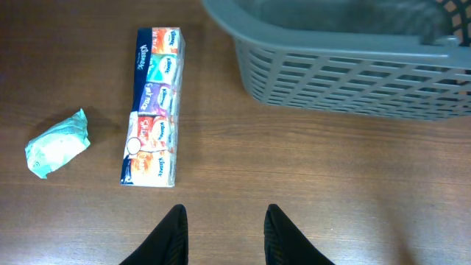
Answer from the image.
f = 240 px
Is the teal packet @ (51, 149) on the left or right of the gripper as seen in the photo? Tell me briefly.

The teal packet @ (51, 149) lies to the gripper's left.

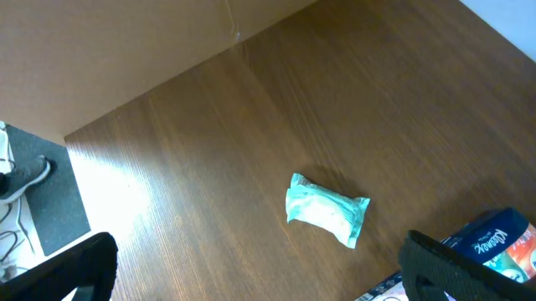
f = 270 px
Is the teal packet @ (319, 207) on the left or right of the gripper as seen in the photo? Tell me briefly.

The teal packet @ (319, 207) lies to the gripper's right.

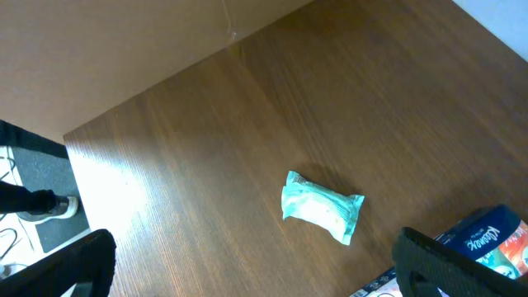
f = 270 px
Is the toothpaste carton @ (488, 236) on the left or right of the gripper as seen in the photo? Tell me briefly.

The toothpaste carton @ (488, 236) lies to the gripper's right.

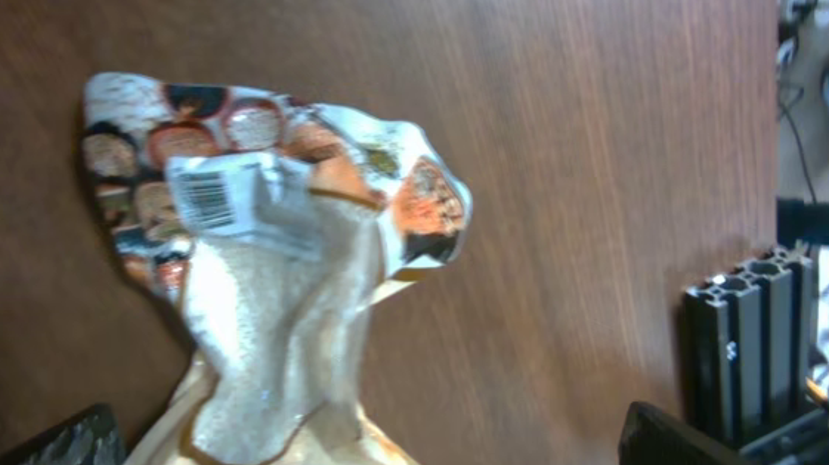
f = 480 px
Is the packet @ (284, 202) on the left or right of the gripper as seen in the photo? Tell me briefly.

The packet @ (284, 202) lies to the gripper's left.

